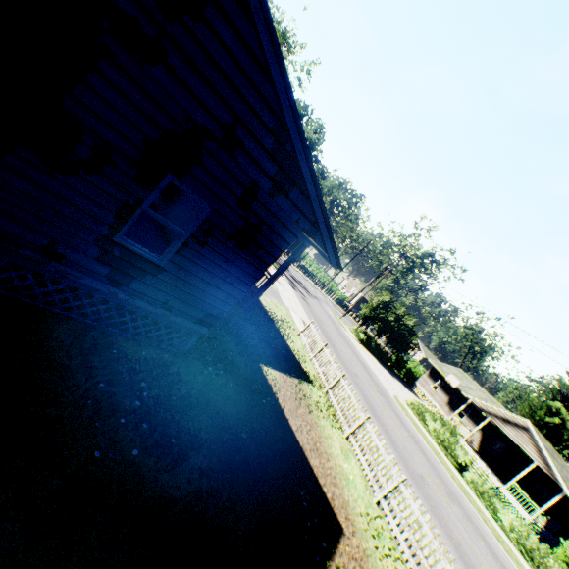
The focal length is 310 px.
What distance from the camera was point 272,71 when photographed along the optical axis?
485 cm

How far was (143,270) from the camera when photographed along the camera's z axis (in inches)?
249

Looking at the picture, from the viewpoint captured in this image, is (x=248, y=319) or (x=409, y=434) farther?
(x=409, y=434)

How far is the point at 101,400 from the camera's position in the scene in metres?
5.32

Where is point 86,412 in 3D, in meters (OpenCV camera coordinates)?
(-3.11, 2.02, 4.96)

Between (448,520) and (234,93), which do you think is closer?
(234,93)

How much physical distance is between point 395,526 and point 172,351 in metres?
8.05

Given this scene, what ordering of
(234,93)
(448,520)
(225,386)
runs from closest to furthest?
(234,93) → (225,386) → (448,520)

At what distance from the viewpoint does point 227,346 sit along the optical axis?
1044 centimetres

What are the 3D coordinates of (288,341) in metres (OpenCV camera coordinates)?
(0.25, 2.99, 16.19)

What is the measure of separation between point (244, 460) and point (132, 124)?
6.73 metres

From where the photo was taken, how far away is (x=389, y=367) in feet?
142

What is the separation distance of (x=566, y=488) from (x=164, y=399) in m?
32.0

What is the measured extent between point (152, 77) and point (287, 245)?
4086mm

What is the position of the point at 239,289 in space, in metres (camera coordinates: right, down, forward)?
(-1.08, 0.14, 7.69)

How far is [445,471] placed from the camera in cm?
1976

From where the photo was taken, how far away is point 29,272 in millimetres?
5534

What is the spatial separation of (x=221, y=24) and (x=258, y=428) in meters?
8.30

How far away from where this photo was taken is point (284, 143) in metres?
6.11

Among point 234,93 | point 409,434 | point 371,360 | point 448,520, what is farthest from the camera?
point 371,360

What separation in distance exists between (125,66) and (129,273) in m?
3.43

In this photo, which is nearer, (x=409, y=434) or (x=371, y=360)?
(x=409, y=434)

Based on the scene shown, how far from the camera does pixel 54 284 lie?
21.9 ft
